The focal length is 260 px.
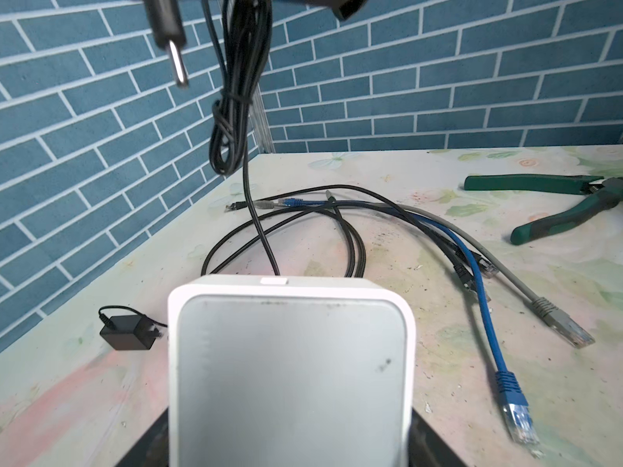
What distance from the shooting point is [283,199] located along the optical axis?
1.565ft

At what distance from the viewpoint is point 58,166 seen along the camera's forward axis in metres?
0.390

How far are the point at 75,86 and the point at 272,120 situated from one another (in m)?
0.463

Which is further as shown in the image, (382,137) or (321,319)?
(382,137)

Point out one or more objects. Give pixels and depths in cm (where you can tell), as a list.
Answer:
- switch (289, 364): 7.0 cm
- plug (175, 60)

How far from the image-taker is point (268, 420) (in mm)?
68

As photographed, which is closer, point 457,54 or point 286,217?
point 286,217

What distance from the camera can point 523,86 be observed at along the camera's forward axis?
51.0cm

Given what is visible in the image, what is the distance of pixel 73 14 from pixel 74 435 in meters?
0.547

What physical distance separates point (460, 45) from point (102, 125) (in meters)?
0.643

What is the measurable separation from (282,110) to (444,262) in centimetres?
59.7

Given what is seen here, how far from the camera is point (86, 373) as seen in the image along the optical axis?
276mm

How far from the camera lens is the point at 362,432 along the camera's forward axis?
0.070m

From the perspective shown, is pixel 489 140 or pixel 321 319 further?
pixel 489 140

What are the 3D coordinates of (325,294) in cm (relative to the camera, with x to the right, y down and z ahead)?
(0.4, 1.6, 7.3)

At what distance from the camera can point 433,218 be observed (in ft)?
1.199

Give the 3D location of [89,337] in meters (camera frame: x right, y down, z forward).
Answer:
(-0.307, 0.133, 0.321)

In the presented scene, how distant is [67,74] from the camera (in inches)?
15.44
